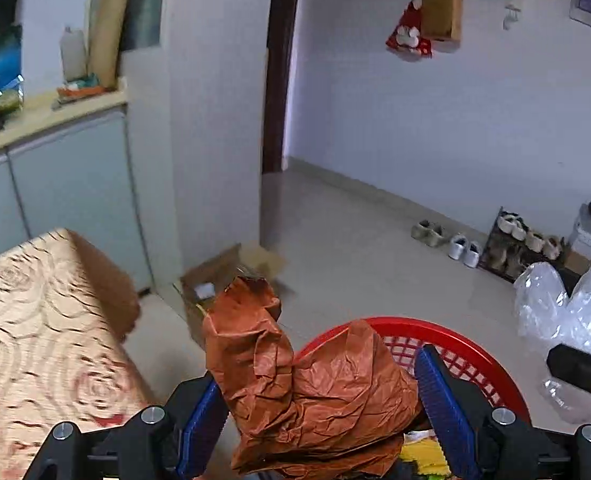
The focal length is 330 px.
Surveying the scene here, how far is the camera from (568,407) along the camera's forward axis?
0.107 metres

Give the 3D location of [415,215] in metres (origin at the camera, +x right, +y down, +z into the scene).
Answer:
(0.720, -0.156, 1.898)

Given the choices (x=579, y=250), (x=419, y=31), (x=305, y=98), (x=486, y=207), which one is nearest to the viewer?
(x=579, y=250)

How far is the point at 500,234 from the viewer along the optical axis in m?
1.406

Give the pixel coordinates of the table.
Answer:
[7,352]

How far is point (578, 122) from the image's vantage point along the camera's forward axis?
106.6 cm

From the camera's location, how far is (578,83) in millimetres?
989

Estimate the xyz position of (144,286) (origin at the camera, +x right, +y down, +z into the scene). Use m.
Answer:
(-0.590, 0.166, 1.168)

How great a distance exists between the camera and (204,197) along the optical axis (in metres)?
0.904

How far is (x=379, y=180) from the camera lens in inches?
79.35

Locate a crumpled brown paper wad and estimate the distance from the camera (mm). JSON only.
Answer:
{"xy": [310, 395], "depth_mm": 85}

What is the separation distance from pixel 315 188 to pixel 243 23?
146.8 centimetres

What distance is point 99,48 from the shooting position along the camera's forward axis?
77.3 centimetres

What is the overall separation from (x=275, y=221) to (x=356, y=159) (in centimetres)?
72.2

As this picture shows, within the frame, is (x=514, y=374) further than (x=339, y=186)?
No

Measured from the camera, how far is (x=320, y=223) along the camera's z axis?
1763 mm

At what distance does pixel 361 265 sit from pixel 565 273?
1.023 meters

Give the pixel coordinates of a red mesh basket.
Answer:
(475, 363)

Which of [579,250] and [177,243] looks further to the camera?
[579,250]

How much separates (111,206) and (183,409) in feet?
3.421
